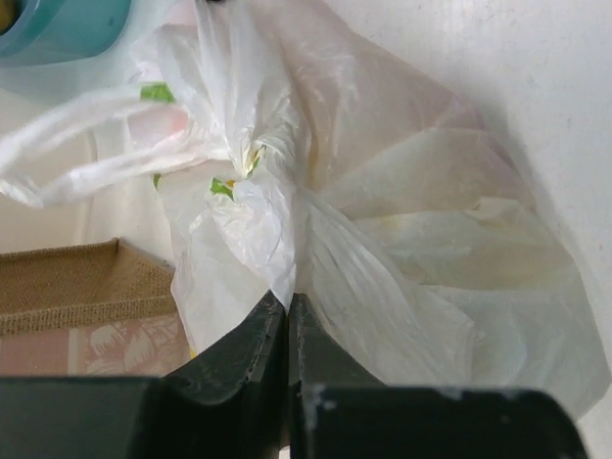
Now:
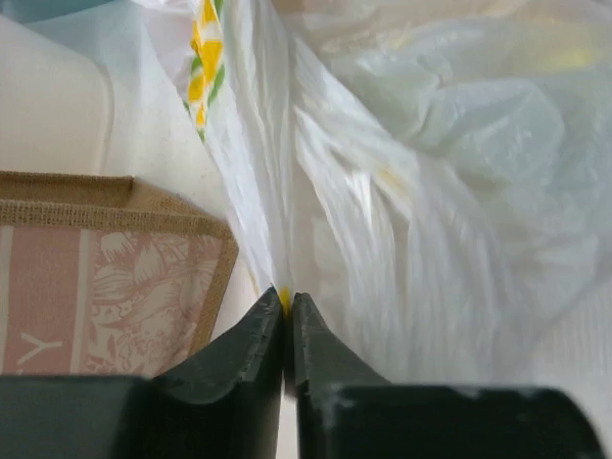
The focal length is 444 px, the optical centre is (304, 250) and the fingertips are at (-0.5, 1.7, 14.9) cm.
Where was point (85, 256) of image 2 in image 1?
[74, 354]
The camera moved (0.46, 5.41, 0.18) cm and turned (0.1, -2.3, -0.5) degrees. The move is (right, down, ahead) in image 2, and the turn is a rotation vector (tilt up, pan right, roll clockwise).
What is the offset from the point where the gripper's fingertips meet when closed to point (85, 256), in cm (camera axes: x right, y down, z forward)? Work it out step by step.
Same point in image 1: (74, 354)
Lens distortion: small
With the camera's turn undone = (74, 354) rotated by (-0.1, 2.3, 0.5) degrees = (95, 351)
Parallax in y = 351 - 256 = 95 px
Pixels from centre = 351 - 250 = 101 px
Depth = (focal length × move down - pixels from centre × move ahead) / parallax = (444 × 5.41 - 101 × 0.18) / 95 = (2402.04 - 18.18) / 95 = 2383.86 / 95 = 25.1 cm
Right of the camera = (x - centre x) × depth / focal length = (85 - 304) × 25.1 / 444 = -12.4 cm
Down from the camera = (y - centre y) × depth / focal length = (256 - 250) × 25.1 / 444 = 0.3 cm
From the fingertips = (right, down, depth) - fingertips = (-12.4, 0.3, 25.1) - (-0.5, 1.7, 14.9) = (-11.9, -1.4, 10.2) cm
If I closed now, would that point be between the fingertips? no
